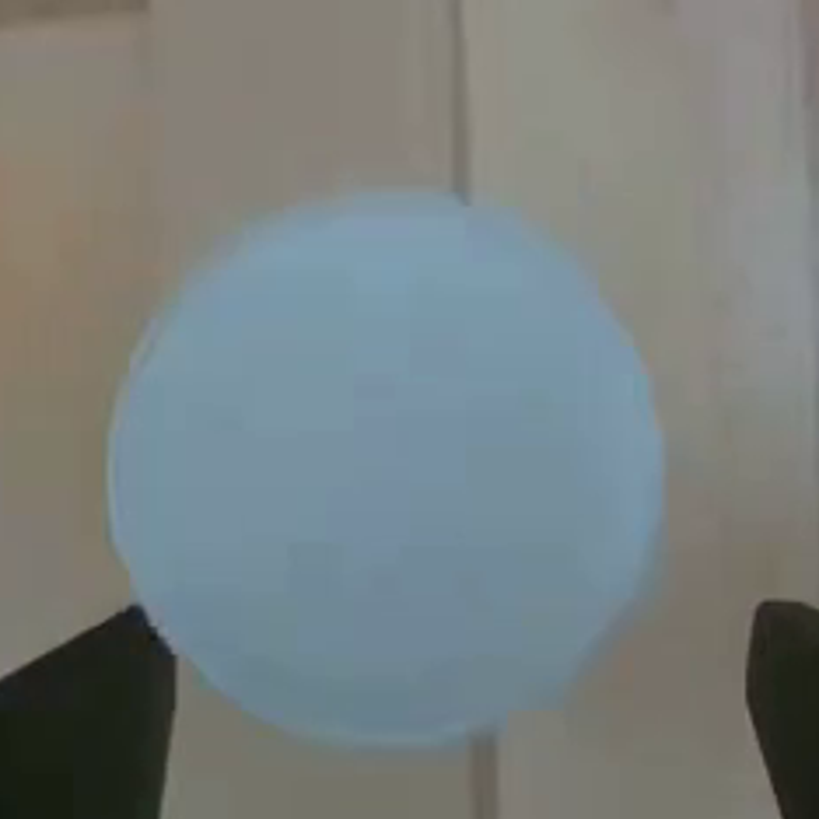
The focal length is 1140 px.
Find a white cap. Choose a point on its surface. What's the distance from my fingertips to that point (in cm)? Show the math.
Where the fingertips would meet: pixel (468, 644), depth ≈ 10.9 cm
White cap: pixel (390, 442), depth ≈ 9.0 cm
Ahead = object depth - fingertip depth = 9.0 - 10.9 = -1.9 cm
Right of the fingertips ≈ -0.8 cm
Down from the fingertips ≈ -1.9 cm
Straight-line distance = √(ahead² + right² + down²) = √((-1.9)² + (-0.8)² + (-1.9)²) = 2.8 cm
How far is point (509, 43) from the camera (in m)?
0.153
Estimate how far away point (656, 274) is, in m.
0.151
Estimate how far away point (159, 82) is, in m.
0.161
